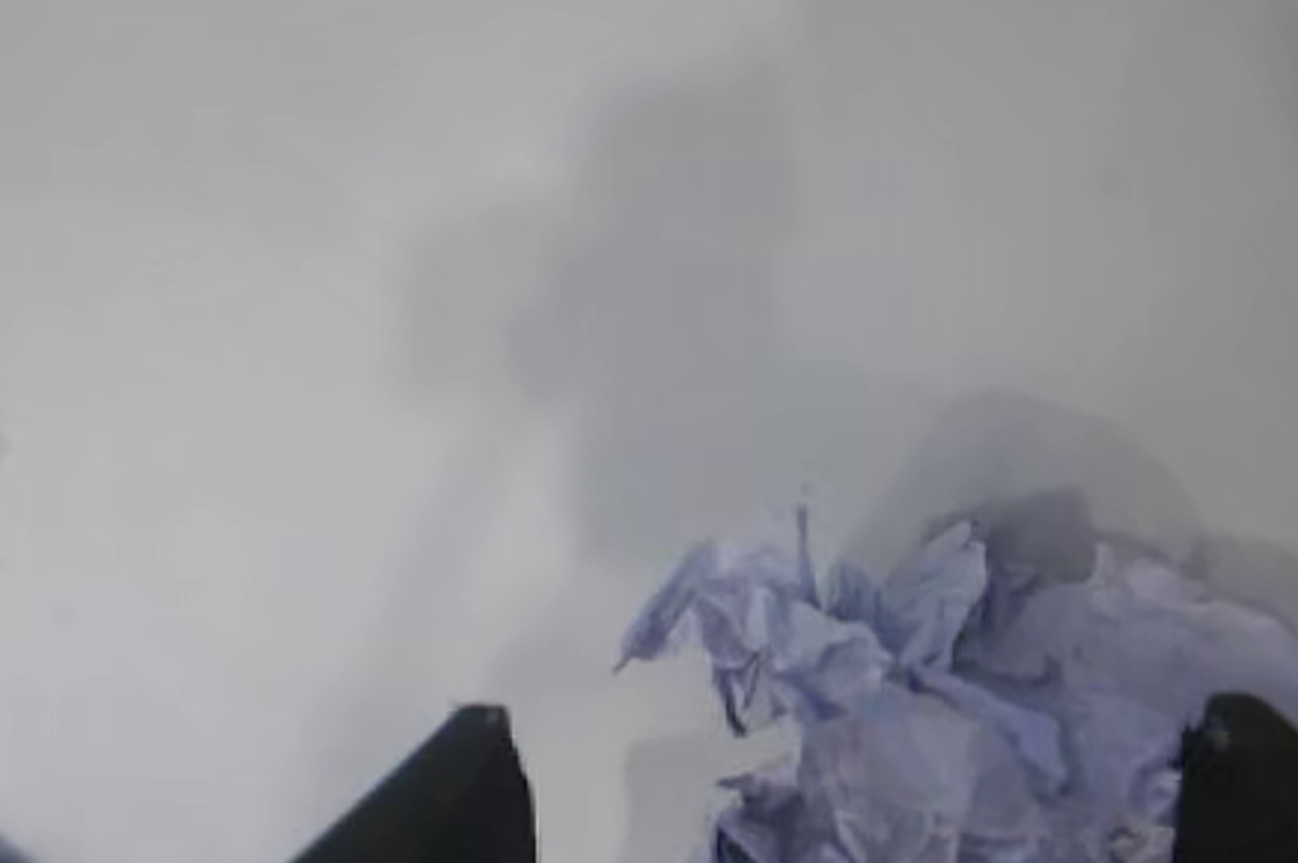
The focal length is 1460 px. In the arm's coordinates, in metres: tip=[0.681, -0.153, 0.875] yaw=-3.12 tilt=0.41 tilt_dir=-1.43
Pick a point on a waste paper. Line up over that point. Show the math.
Waste paper: at (942, 804)
Where the gripper would land: (855, 667)
Error right in the image ≈ 0.009 m
Error up in the image ≈ -0.013 m
Image right, in the arm's axes = (cos(yaw), sin(yaw)) = (cos(-3.12), sin(-3.12)) = (-1.000, -0.022)
Image up, in the arm's axes = (-sin(yaw), cos(yaw)) = (0.022, -1.000)
Move = error right × image right + error up × image up = 0.009 × (-1.000, -0.022) + (-0.013) × (0.022, -1.000) = (-0.009, 0.013) m
New position = tip + move = (0.681, -0.153) + (-0.009, 0.013) = (0.672, -0.140) m
Length of the move = √((-0.009)² + 0.013²) = 0.016 m
Lined up before the move (within 0.02 m)? 0.016 < 0.02, so yes
